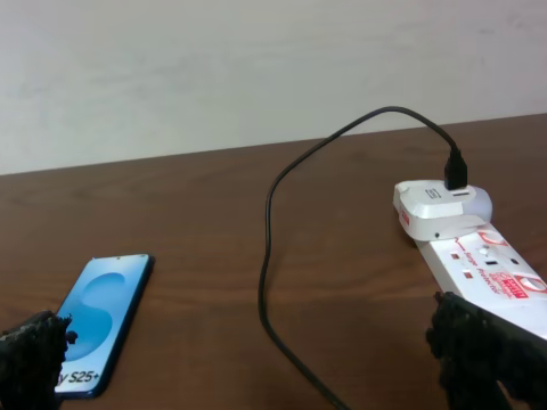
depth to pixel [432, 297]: 31.4 cm
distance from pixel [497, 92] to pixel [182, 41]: 46.3 cm
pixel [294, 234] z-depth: 40.3 cm
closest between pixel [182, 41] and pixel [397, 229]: pixel [397, 229]
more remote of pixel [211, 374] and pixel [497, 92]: pixel [497, 92]
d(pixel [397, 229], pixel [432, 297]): 9.3 cm
